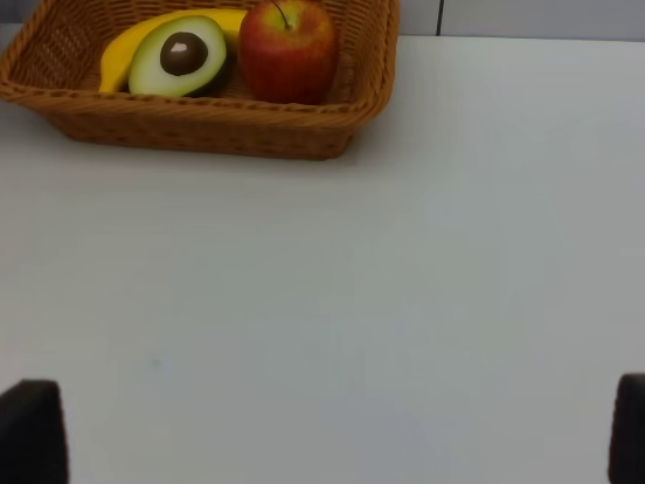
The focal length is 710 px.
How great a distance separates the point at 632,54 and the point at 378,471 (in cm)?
49.6

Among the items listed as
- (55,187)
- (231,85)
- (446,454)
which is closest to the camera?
(446,454)

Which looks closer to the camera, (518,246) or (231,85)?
(518,246)

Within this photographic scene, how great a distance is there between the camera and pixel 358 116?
1.675 ft

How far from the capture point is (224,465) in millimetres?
404

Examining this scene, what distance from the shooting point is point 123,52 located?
0.606 m

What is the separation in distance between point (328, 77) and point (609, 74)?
0.276 meters

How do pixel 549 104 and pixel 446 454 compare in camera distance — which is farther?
pixel 549 104

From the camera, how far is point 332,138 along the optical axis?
1.779ft

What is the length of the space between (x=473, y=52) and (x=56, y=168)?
1.289ft

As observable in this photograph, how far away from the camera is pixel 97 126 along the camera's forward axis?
1.810 feet

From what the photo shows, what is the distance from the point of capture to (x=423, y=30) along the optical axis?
70.2cm

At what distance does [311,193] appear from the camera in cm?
54.9

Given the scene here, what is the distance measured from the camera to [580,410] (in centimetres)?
43.3

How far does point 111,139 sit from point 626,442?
51.4 centimetres

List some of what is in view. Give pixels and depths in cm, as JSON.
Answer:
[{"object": "light basket", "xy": [198, 124], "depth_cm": 53.7}]

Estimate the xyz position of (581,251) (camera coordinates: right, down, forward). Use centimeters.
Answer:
(18.7, 0.7, 51.7)

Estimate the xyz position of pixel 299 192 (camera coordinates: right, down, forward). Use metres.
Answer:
(-0.018, -0.039, 0.550)
